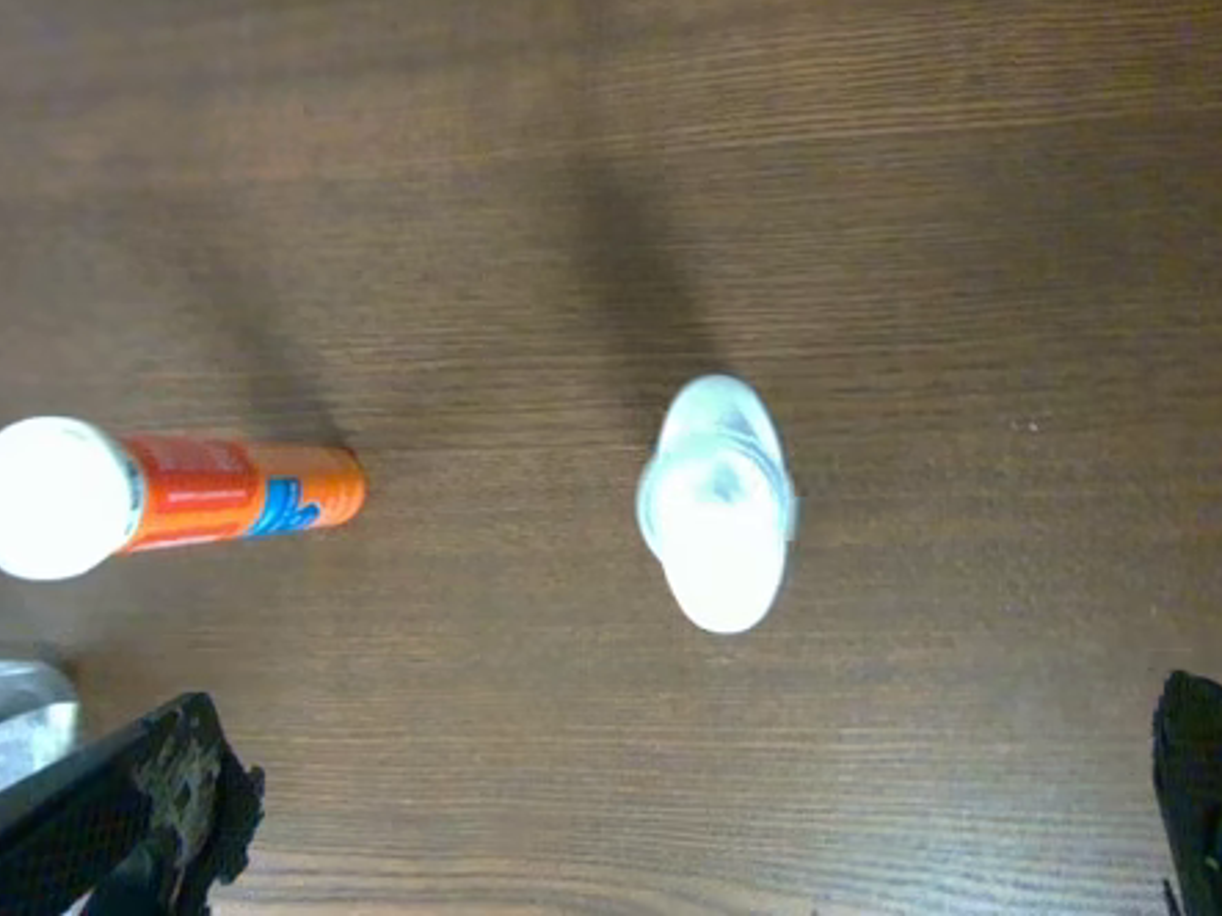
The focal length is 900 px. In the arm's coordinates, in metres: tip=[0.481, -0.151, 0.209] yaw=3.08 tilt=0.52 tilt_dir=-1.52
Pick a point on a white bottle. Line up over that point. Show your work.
White bottle: pixel (713, 489)
Where the gripper would land: (696, 570)
Error right in the image: about 0.006 m
Error up in the image: about 0.027 m
Image right, in the arm's axes = (cos(yaw), sin(yaw)) = (cos(3.08), sin(3.08)) = (-0.998, 0.062)
Image up, in the arm's axes = (-sin(yaw), cos(yaw)) = (-0.062, -0.998)
Move = error right * image right + error up * image up = 0.006 * (-0.998, 0.062) + 0.027 * (-0.062, -0.998) = (-0.008, -0.027) m
Goal = tip + move = (0.481, -0.151) + (-0.008, -0.027) = (0.473, -0.178) m
Length of the move = sqrt((-0.008)^2 + (-0.027)^2) = 0.028 m
Lined up before the move (within 0.02 m)? 0.028 >= 0.02, so no
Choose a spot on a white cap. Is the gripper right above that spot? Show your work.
White cap: pixel (51, 500)
Where the gripper would land: (696, 570)
Error right in the image: about -0.133 m
Error up in the image: about 0.024 m
Image right, in the arm's axes = (cos(yaw), sin(yaw)) = (cos(3.08), sin(3.08)) = (-0.998, 0.062)
Image up, in the arm's axes = (-sin(yaw), cos(yaw)) = (-0.062, -0.998)
Move = error right * image right + error up * image up = -0.133 * (-0.998, 0.062) + 0.024 * (-0.062, -0.998) = (0.131, -0.032) m
Goal = tip + move = (0.481, -0.151) + (0.131, -0.032) = (0.612, -0.183) m
Length of the move = sqrt(0.131^2 + (-0.032)^2) = 0.135 m
Lined up (within 0.02 m)? 0.135 >= 0.02, so no
